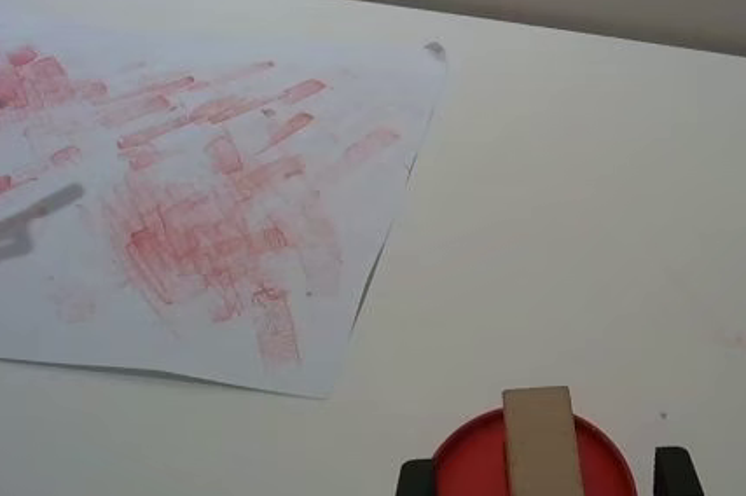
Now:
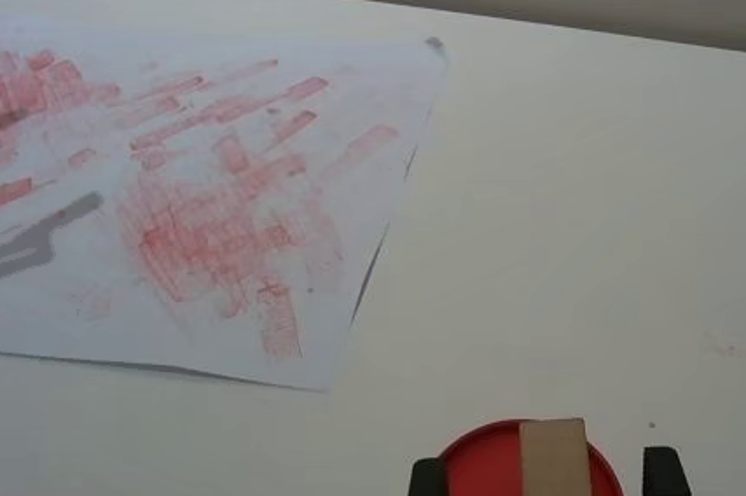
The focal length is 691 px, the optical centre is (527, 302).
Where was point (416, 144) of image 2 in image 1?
[417, 148]
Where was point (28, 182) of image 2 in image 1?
[7, 179]
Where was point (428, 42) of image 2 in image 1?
[429, 47]
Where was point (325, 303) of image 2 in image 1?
[325, 307]
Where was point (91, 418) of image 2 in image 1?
[72, 425]
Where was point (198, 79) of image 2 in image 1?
[189, 79]
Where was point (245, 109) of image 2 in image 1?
[239, 109]
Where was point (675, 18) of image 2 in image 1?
[677, 30]
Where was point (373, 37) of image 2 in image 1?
[371, 42]
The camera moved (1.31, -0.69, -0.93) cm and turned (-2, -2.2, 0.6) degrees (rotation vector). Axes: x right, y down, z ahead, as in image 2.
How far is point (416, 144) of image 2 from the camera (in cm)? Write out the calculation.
In image 1: (417, 148)
Lens distortion: small
Without the rotation = (417, 148) rotated by (2, 2.2, -0.6) degrees = (442, 124)
Shift in x = 442 - 416 = 26 px
Pixels from centre = 442 - 527 = -85 px
Depth = (focal length * move right - pixels from centre * move ahead) / shift = (691 * 1.31 - (-85) * (-0.93)) / 26 = (905.21 - 79.05) / 26 = 826.16 / 26 = 31.8 cm
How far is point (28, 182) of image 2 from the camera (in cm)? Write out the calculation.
In image 1: (7, 179)
Lens distortion: small
Without the rotation = (7, 179) rotated by (2, 2.2, -0.6) degrees = (43, 163)
Shift in y = 163 - 182 = -19 px
Pixels from centre = 163 - 302 = -139 px
Depth = (focal length * move down - pixels from centre * move ahead) / shift = (691 * (-0.69) - (-139) * (-0.93)) / (-19) = (-476.79 - 129.27) / (-19) = -606.06 / (-19) = 31.9 cm
